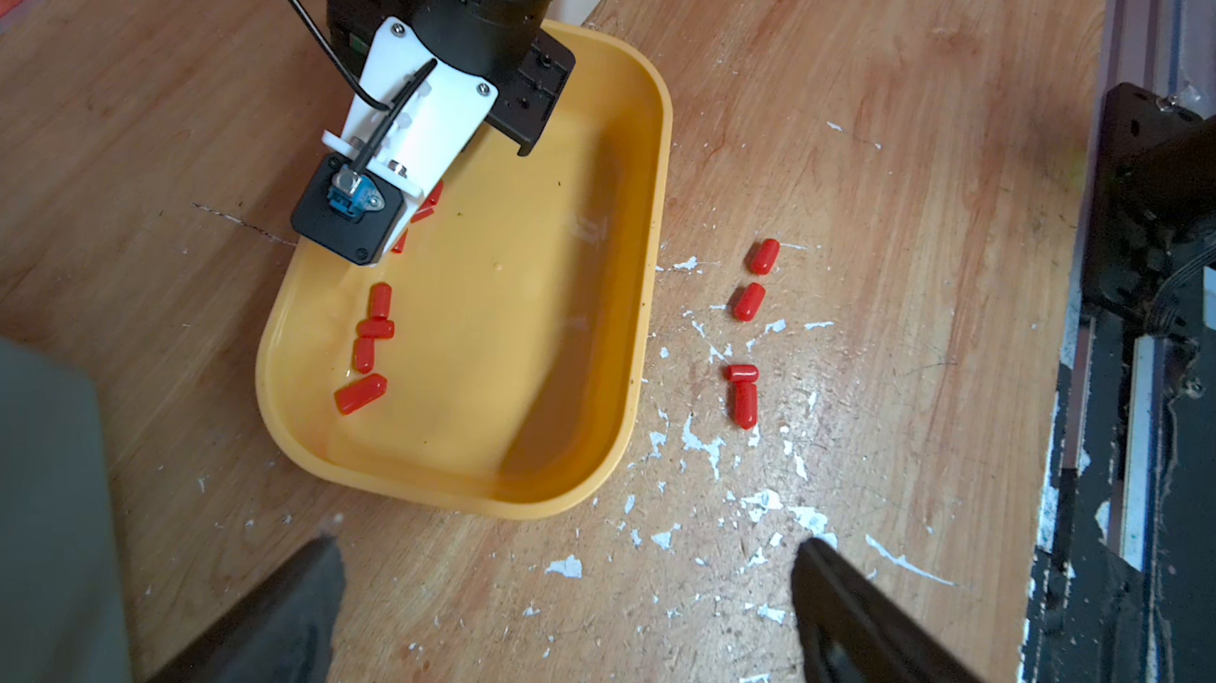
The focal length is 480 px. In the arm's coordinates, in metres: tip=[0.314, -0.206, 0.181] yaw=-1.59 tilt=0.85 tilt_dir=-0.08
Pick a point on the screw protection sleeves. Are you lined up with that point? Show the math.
Screw protection sleeves: at (373, 328)
Spot straight below the gripper: (535, 521)
Offset right in the picture ≈ -0.094 m
Offset up in the picture ≈ 0.093 m
Picture right, in the arm's axes = (cos(yaw), sin(yaw)) = (cos(-1.59), sin(-1.59)) = (-0.019, -1.000)
Picture up, in the arm's axes = (-sin(yaw), cos(yaw)) = (1.000, -0.019)
Move = offset right × picture right + offset up × picture up = -0.094 × (-0.019, -1.000) + 0.093 × (1.000, -0.019) = (0.095, 0.092) m
New position = tip + move = (0.314, -0.206) + (0.095, 0.092) = (0.409, -0.114) m
Distance to move = √(0.095² + 0.092²) = 0.132 m
Lined up (within 0.02 m)? 0.132 ≥ 0.02, so no
